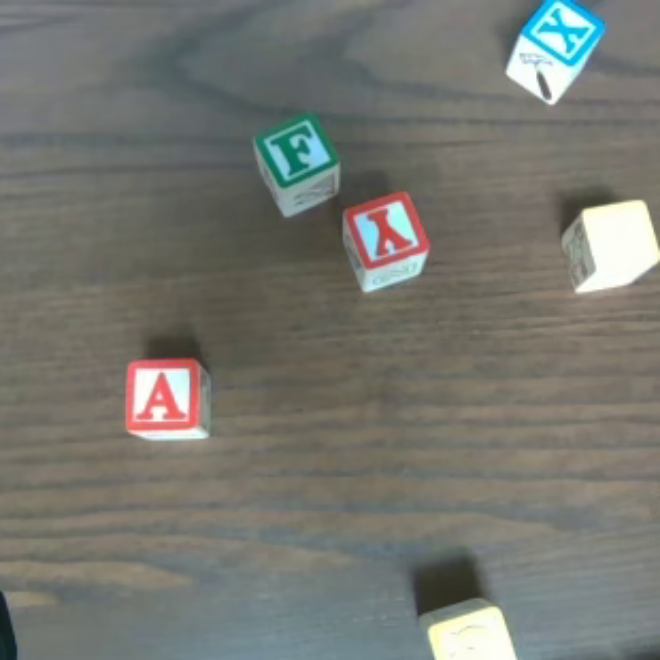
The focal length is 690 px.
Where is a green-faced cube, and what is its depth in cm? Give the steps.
Location: (297, 152)
Endpoints: (279, 125), (319, 203)
Apparent size = sqrt((319 - 279)^2 + (203 - 125)^2) = 88 px
Actual size: about 3.9 cm
Distance from the camera = focal length * actual size / apparent size = 690 * 3.9 / 88 = 30.6 cm
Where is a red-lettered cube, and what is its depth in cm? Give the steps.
Location: (169, 407)
Endpoints: (126, 400), (209, 400)
Apparent size = 209 - 126 = 83 px
Actual size: about 3.4 cm
Distance from the camera = focal length * actual size / apparent size = 690 * 3.4 / 83 = 28.3 cm
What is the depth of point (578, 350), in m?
0.32
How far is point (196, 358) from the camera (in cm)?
32.2
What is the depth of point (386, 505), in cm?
31.1
